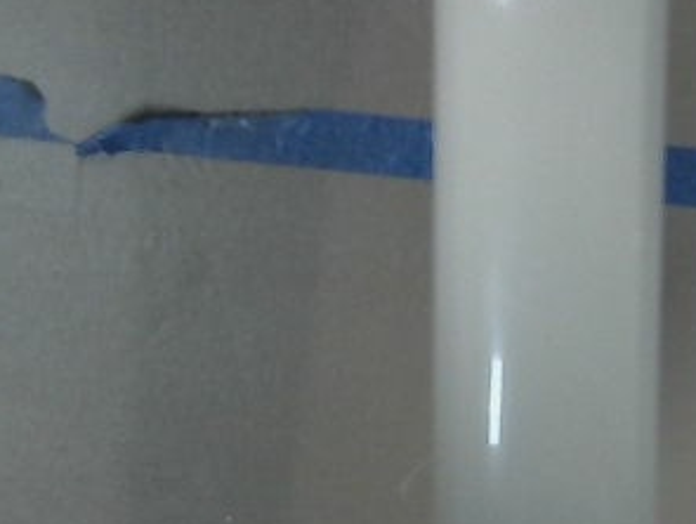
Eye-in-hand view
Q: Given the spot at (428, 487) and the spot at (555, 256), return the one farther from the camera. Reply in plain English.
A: The spot at (428, 487) is further.
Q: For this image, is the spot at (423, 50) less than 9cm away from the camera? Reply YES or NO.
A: NO.
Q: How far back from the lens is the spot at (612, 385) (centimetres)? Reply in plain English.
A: The camera is 10.7cm from the spot at (612, 385).
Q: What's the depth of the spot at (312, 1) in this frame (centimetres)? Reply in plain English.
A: It's 16.6cm away.
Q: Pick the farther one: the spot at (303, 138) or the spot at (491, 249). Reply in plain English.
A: The farther one is the spot at (303, 138).
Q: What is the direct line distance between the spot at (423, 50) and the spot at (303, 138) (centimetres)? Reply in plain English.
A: I get 2.4cm.
